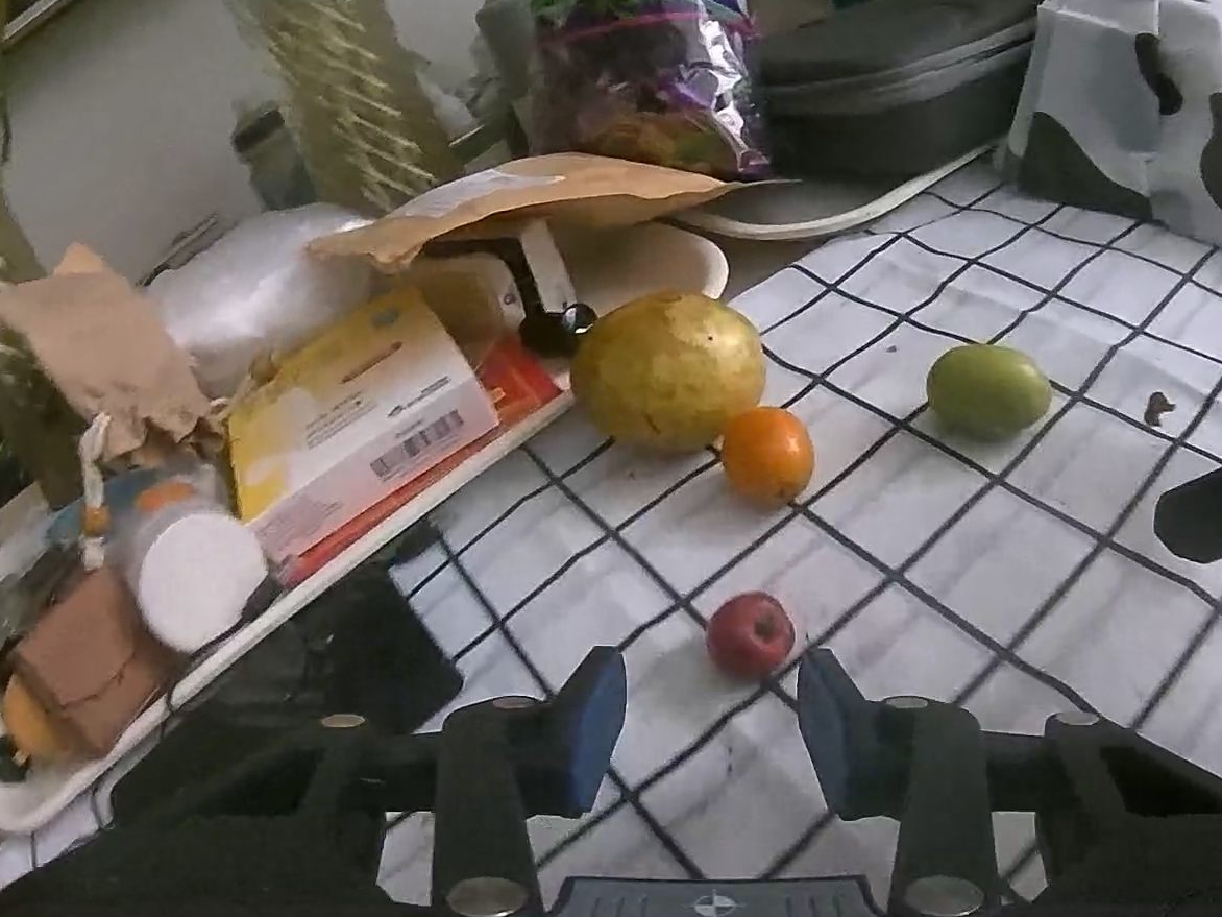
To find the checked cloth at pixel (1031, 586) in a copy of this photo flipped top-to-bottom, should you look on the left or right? right
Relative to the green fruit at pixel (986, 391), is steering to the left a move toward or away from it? away from
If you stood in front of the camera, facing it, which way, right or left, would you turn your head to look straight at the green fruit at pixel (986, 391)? left
